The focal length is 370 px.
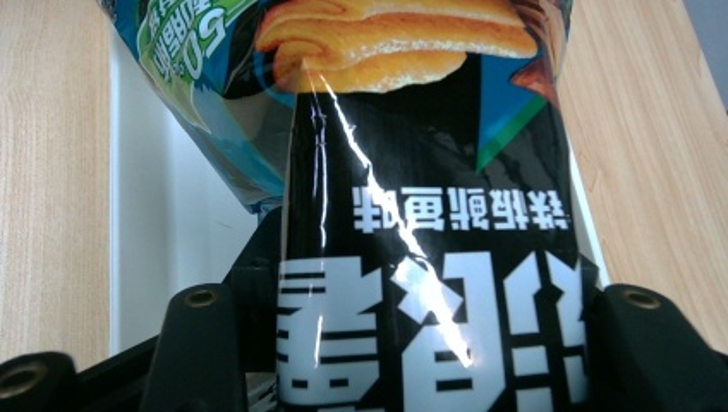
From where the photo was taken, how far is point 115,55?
0.594ft

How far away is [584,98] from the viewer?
0.993 feet

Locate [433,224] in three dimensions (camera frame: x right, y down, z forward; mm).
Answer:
(12, 3, 63)

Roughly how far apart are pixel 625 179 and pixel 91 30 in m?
0.379

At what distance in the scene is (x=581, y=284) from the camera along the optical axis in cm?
6.6

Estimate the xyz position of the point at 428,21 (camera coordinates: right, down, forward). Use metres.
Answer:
(0.012, -0.033, 0.067)

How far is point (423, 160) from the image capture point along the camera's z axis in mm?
64

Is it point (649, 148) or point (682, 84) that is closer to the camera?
point (649, 148)

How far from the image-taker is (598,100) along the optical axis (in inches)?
12.07

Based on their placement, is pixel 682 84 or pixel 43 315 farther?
pixel 682 84

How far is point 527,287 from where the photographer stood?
64 millimetres

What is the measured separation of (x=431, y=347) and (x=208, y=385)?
0.111 ft

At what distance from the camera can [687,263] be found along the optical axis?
288 millimetres

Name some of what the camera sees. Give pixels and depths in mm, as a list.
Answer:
- bag (421, 198): 63 mm

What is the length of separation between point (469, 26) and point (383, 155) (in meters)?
0.029

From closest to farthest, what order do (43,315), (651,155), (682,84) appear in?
(43,315)
(651,155)
(682,84)

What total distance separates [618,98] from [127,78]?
0.359m

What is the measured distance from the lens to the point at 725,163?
0.328m
